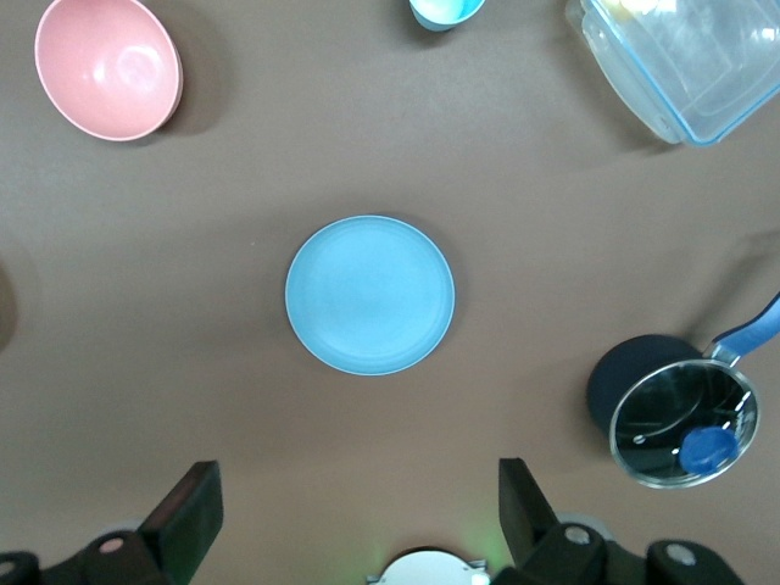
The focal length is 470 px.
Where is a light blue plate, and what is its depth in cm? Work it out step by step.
Position in the image: (369, 295)
Opposite edges: (285, 295), (453, 295)
Apparent size = 453 - 285 = 168 px
Physical size ≈ 20.2 cm
Depth = focal length * physical size / apparent size = 470 * 20.2 / 168 = 56.5 cm
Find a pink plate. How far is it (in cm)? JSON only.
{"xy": [106, 57], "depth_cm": 48.7}
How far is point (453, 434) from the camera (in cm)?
64.1
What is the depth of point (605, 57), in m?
0.452
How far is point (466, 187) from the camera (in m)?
0.541
